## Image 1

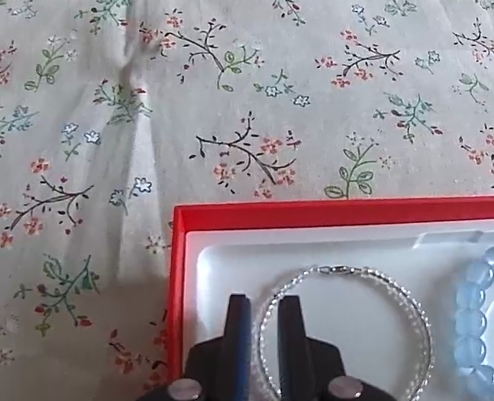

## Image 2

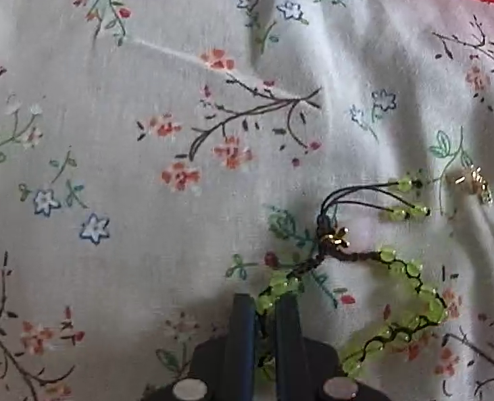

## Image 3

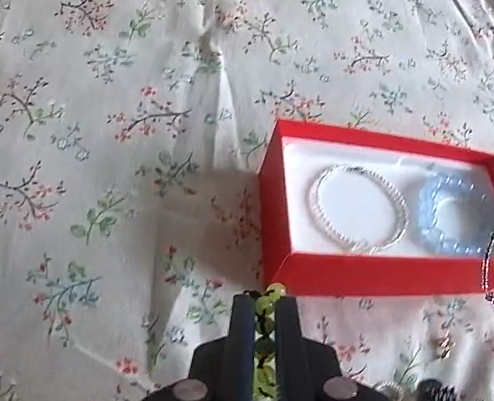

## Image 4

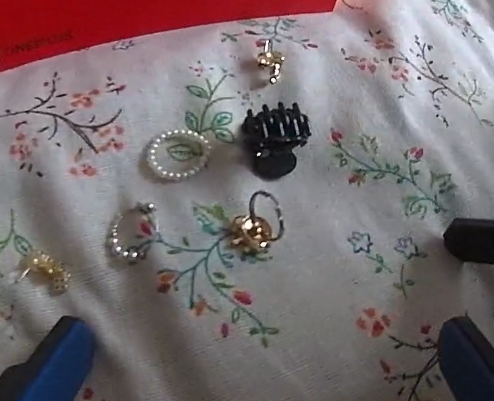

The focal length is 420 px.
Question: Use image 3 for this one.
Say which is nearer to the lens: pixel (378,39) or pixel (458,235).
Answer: pixel (458,235)

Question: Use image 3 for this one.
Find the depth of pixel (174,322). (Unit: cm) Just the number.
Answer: 22.0

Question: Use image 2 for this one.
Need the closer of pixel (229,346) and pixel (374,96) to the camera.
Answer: pixel (229,346)

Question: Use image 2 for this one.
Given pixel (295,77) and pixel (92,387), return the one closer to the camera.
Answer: pixel (92,387)

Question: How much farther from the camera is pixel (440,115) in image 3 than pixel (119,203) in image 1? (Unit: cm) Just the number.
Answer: 16.1

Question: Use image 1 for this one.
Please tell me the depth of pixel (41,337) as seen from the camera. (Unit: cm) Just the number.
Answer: 16.0

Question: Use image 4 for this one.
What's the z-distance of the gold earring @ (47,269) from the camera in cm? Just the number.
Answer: 11.5

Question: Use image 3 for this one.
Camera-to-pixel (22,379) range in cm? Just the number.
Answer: 18.8

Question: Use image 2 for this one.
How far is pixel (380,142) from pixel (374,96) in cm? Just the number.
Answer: 1.8

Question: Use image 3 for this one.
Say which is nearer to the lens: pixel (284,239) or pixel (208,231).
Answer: pixel (284,239)

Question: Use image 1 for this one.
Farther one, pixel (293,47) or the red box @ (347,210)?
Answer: pixel (293,47)

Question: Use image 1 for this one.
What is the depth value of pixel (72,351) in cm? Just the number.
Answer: 15.7

